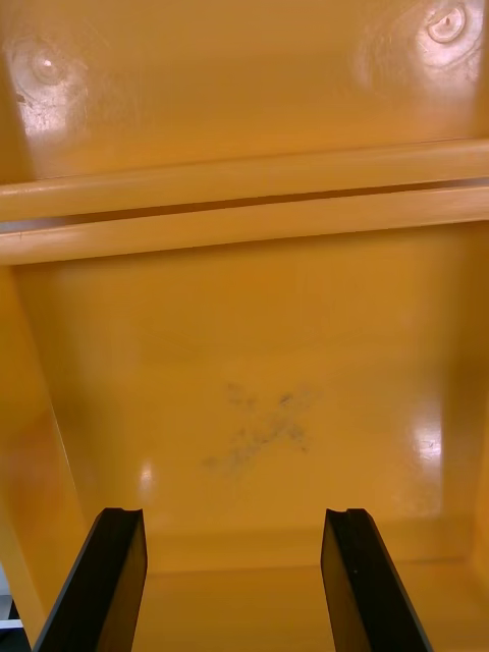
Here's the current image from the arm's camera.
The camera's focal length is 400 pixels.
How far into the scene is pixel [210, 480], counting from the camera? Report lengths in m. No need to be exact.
I'd say 0.30 meters.
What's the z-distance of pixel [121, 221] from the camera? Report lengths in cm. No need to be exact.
17 centimeters.
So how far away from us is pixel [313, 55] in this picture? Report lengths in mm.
Roughly 208 millimeters.
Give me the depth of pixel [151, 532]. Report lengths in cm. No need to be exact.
Close to 31 centimeters.
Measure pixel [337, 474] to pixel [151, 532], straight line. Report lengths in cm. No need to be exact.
Close to 15 centimeters.
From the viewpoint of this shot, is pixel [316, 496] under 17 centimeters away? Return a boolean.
false
